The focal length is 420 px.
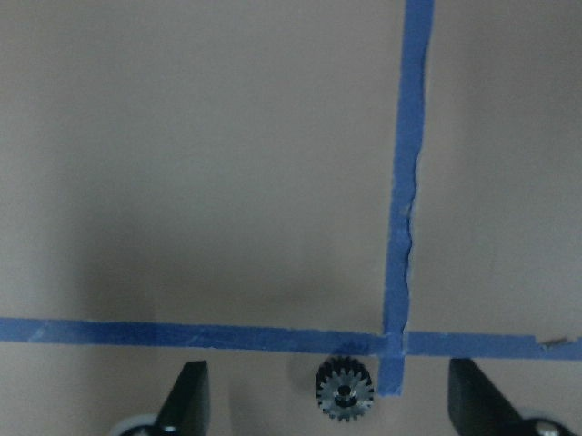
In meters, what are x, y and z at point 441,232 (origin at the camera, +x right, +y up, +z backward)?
(0.055, -0.005, -0.158)

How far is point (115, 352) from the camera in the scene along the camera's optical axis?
0.551 feet

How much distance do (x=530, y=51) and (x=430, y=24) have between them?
1.44 inches

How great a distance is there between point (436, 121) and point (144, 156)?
0.351 ft

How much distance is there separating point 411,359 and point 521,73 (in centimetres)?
11.3

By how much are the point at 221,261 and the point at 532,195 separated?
11.8 cm

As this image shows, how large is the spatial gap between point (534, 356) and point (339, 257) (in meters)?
0.086

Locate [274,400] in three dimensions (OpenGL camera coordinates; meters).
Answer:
(-0.008, -0.073, -0.170)

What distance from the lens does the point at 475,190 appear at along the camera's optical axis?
0.508ft

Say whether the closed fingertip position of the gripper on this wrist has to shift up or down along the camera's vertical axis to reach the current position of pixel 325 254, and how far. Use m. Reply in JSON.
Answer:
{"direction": "up", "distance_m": 0.044}

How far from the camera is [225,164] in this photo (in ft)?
0.510

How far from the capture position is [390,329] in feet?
0.538

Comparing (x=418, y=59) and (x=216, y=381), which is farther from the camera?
(x=216, y=381)

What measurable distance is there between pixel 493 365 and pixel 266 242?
0.101 m

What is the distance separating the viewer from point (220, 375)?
0.169 m

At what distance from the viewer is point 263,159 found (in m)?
0.155

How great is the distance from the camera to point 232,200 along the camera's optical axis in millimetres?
157

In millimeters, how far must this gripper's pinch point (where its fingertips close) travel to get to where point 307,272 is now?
38

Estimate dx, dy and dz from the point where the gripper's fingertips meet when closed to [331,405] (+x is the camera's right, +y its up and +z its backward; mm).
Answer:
(2, -14, -2)

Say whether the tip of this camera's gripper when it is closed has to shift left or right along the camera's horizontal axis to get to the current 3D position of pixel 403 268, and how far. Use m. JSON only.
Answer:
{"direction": "right", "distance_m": 0.029}

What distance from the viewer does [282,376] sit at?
168 millimetres

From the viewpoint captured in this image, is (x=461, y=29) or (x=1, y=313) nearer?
(x=461, y=29)

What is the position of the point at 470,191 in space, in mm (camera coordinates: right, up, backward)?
(65, 11, -155)

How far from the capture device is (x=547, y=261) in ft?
0.520
